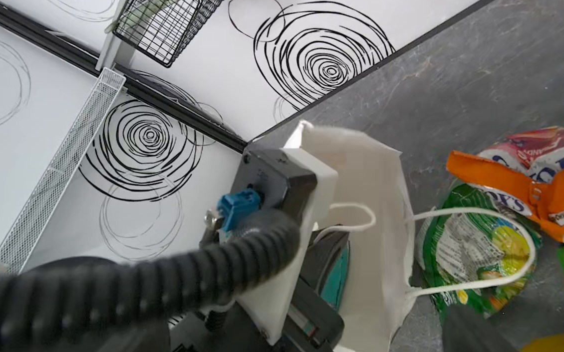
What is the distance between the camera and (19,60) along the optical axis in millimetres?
784

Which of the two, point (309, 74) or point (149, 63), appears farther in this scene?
point (149, 63)

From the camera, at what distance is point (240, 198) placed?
0.509 feet

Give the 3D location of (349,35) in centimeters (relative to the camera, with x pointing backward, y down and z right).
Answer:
(-61.3, -25.4, 13.1)

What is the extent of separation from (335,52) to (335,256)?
1.651 feet

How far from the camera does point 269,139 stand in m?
0.886

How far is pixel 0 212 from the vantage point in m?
0.726

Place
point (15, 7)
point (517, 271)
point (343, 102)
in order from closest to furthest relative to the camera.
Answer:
point (517, 271), point (343, 102), point (15, 7)

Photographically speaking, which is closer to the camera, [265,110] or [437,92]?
[437,92]

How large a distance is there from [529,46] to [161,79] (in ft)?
2.737

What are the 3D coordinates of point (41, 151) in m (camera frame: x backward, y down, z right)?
(-0.779, -0.056, -0.527)

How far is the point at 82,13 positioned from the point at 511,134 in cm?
84.6

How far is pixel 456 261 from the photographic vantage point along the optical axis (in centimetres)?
28.0

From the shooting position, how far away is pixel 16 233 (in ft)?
2.316

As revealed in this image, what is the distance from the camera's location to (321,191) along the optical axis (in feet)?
0.539

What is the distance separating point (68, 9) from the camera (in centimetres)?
73.5

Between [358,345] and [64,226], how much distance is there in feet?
2.394

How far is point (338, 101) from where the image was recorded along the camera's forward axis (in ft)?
2.168

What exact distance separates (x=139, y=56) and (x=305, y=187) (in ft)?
2.723

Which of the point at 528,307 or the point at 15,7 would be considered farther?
the point at 15,7

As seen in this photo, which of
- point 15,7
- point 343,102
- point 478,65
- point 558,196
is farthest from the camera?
point 15,7

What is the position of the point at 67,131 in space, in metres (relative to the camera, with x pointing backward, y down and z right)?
(-0.810, -0.101, -0.495)

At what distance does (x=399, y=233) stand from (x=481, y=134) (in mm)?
165
